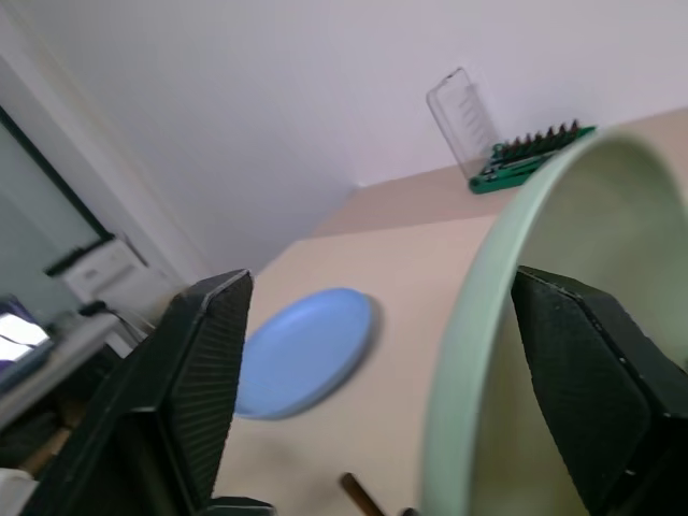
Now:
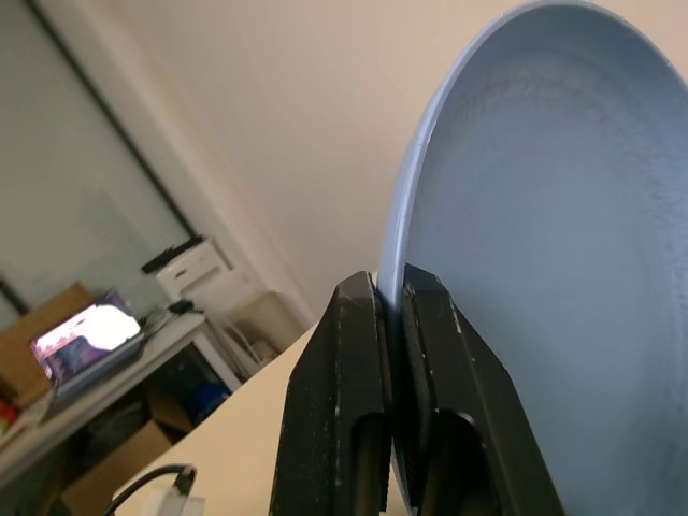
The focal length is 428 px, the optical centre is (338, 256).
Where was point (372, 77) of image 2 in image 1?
[269, 74]
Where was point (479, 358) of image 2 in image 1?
on the gripper
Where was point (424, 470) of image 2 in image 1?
on the gripper
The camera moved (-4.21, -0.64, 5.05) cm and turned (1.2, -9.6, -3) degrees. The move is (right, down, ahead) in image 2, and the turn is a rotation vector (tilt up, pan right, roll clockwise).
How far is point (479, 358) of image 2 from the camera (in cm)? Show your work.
In image 1: it moves with the camera, so can't triangulate
Depth by eye ~ 6.7 cm
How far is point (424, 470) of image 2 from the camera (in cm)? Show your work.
In image 1: it moves with the camera, so can't triangulate
Depth by eye ~ 6.5 cm
